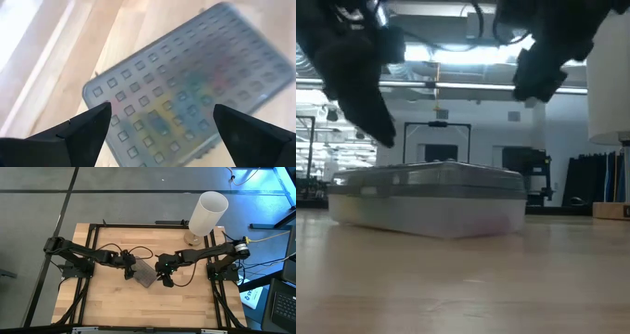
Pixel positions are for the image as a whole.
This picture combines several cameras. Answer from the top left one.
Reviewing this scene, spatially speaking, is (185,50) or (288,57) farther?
(288,57)

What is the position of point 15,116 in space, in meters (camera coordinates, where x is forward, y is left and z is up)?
(0.211, 0.190, -0.044)

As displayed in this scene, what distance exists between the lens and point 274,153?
0.201ft

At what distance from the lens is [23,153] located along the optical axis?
41mm

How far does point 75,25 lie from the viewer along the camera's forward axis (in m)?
0.245

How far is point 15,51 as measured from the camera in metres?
0.238

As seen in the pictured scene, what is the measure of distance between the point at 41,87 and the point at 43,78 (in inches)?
0.57

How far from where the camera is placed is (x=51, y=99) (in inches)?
8.47

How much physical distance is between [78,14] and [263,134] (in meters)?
0.287

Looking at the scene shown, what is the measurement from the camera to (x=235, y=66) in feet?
0.494

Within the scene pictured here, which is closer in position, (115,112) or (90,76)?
(115,112)

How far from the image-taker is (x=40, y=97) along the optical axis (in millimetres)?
216

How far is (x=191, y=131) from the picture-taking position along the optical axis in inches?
5.30

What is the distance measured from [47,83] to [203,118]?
221 mm

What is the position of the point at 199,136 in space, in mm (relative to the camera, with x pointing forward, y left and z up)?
(134, -45, -46)

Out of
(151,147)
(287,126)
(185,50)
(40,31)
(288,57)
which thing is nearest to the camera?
(151,147)

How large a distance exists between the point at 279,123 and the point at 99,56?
0.266m
